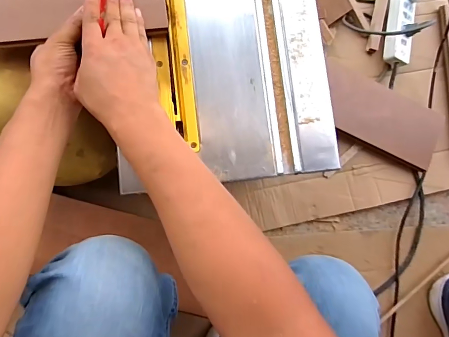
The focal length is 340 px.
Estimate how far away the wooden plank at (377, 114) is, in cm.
77.0
